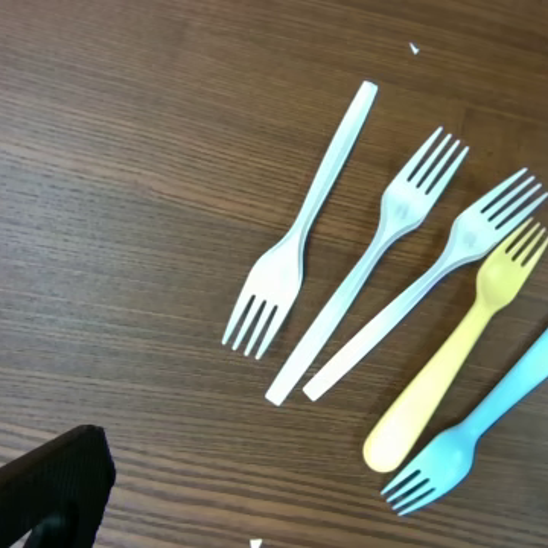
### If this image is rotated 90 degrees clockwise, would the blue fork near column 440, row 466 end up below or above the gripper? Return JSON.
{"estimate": "below"}

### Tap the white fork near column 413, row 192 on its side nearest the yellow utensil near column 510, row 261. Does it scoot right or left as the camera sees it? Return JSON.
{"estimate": "left"}

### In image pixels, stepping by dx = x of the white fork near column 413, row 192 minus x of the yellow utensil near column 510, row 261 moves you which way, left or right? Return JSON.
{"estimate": "left"}

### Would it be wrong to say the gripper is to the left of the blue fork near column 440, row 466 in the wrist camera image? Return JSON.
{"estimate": "no"}

